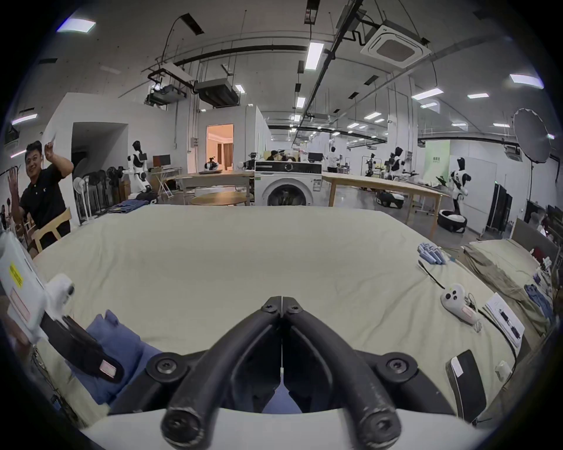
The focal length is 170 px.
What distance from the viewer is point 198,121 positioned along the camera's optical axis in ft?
17.224

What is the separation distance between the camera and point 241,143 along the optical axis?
18.670 ft

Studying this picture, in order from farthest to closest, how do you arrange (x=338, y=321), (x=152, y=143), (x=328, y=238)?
(x=152, y=143) > (x=328, y=238) > (x=338, y=321)

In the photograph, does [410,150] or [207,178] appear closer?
[207,178]

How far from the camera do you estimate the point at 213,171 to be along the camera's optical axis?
1.547 metres

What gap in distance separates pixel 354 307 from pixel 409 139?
724.5cm

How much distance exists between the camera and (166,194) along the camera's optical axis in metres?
4.145

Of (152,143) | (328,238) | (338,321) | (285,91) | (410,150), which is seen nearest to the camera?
(338,321)

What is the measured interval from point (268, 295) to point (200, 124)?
23.595ft

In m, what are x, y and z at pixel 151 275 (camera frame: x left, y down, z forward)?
(0.339, 0.131, 0.335)

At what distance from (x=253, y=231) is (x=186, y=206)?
25.95 inches

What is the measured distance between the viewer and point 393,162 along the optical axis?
3388 millimetres

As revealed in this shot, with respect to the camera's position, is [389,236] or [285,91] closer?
[389,236]

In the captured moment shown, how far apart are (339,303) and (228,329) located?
0.717 ft

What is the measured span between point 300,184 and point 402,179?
3.593m

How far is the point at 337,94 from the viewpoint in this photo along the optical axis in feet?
21.796

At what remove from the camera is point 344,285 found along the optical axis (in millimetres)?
356

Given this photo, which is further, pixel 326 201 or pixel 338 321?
pixel 326 201

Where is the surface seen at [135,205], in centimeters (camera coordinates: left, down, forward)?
(103.1, -14.0, 87.8)

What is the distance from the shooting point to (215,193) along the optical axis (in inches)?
82.56

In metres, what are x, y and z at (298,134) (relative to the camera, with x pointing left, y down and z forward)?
(-0.823, -4.447, 7.347)

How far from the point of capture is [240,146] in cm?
573.3

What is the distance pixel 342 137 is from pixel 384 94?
3.077 metres
